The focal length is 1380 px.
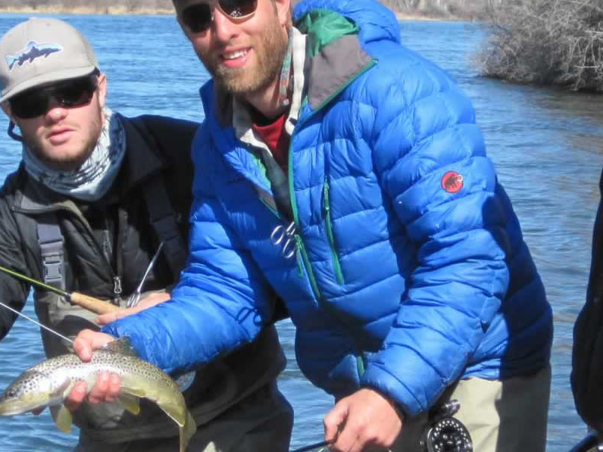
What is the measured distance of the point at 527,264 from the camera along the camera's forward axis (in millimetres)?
3640

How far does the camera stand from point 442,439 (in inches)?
139

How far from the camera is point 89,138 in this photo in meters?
3.95

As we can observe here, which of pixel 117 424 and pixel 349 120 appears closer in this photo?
pixel 349 120

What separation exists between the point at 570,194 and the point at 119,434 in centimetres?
1143

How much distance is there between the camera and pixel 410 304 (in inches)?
130

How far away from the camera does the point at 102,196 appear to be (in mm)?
4007

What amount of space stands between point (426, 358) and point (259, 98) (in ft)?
2.61

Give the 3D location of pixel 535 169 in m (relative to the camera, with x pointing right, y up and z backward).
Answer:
(2.88, 0.70, -16.98)

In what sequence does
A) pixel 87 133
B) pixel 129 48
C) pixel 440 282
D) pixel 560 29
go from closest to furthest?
1. pixel 440 282
2. pixel 87 133
3. pixel 560 29
4. pixel 129 48

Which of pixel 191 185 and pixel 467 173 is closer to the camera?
pixel 467 173

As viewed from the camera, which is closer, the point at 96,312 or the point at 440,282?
the point at 440,282

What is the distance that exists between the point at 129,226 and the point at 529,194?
11.3m

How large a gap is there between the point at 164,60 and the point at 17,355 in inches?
1095

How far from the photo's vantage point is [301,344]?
3.76 metres

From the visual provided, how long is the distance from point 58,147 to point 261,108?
68 centimetres

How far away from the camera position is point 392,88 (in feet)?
10.9

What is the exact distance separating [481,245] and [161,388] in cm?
90

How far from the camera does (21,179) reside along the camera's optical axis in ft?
13.4

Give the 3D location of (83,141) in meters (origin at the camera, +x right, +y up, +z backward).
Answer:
(-0.62, 0.24, -3.92)

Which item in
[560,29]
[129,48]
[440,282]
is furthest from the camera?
[129,48]

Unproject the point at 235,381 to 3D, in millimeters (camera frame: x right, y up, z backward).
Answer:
(-196, -466, -4135)

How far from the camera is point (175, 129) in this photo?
14.0ft
